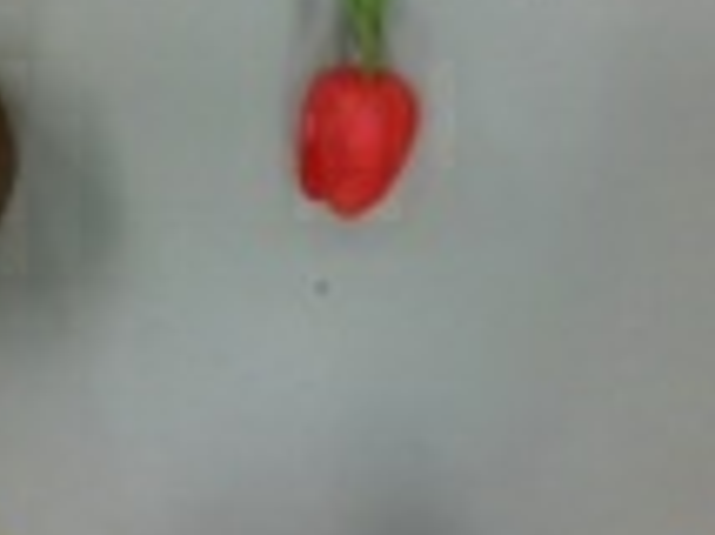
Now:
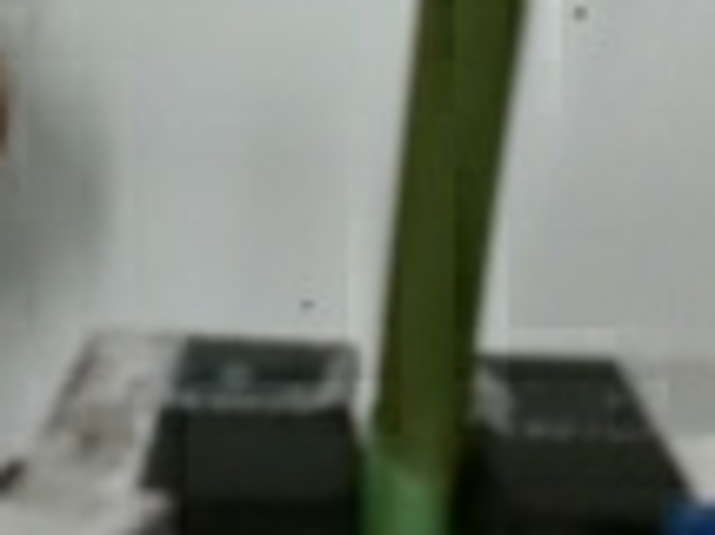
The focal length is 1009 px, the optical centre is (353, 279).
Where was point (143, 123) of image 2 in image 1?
[143, 140]
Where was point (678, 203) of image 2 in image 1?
[673, 157]
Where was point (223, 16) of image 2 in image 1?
[205, 29]
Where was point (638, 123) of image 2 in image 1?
[624, 84]
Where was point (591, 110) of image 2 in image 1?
[576, 76]
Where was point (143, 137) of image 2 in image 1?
[144, 153]
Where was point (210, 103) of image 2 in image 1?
[203, 113]
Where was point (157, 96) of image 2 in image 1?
[152, 113]
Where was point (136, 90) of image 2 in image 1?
[132, 109]
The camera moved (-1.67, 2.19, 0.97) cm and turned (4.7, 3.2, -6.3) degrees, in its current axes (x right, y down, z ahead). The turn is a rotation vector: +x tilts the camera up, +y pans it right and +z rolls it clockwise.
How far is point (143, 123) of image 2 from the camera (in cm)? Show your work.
Same point in image 1: (143, 140)
Lens distortion: small
With the camera's turn undone = (143, 140) rotated by (-4.7, -3.2, 6.3) degrees = (98, 197)
Shift in y = 197 - 123 = 74 px
Pixels from centre = 197 - 279 = -82 px
Depth = (focal length × move down - pixels from centre × move ahead) / shift = (1009 × 2.19 - (-82) × 0.97) / 74 = (2209.71 - (-79.54)) / 74 = 2289.25 / 74 = 30.9 cm
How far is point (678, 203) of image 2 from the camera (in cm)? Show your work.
Same point in image 1: (673, 157)
Lens distortion: small
With the camera's turn undone = (673, 157) rotated by (-4.7, -3.2, 6.3) degrees = (617, 273)
Shift in y = 273 - 203 = 70 px
Pixels from centre = 273 - 279 = -6 px
Depth = (focal length × move down - pixels from centre × move ahead) / shift = (1009 × 2.19 - (-6) × 0.97) / 70 = (2209.71 - (-5.82)) / 70 = 2215.53 / 70 = 31.7 cm
